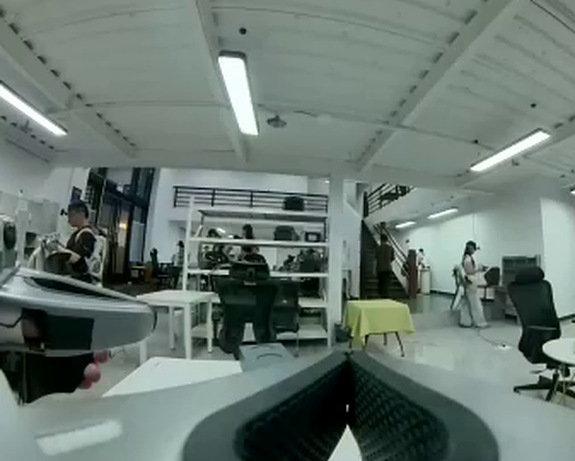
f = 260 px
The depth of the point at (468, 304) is 362.7 centimeters.
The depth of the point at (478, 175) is 362.8 centimeters.
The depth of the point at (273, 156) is 423.0 centimeters.
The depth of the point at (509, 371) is 185.3 centimeters.
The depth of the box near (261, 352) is 82.9 centimeters.
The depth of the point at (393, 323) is 274.6 centimeters.
